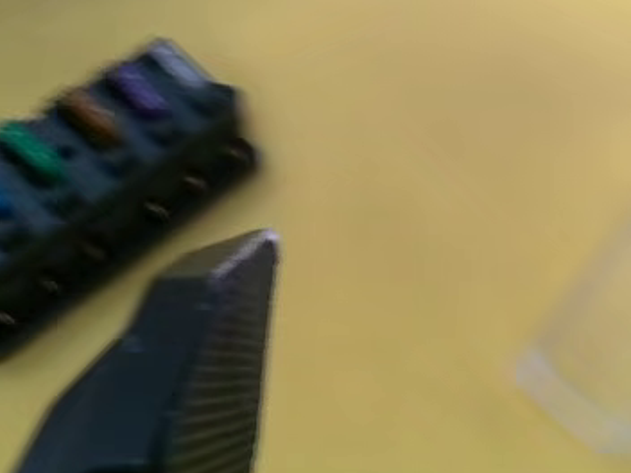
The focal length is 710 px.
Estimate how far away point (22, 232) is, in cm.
17.8
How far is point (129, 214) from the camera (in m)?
0.196
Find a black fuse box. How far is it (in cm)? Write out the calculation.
Location: (36, 214)
Edge pixels: (15, 120), (110, 275)
Span in pixels = sqrt((110 - 15)^2 + (275 - 120)^2) = 182 px
Real span ≈ 5.0 cm
Distance from the camera = focal length * real span / span in pixels = 710 * 5.0 / 182 = 19.5 cm
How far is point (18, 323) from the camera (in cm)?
18.6
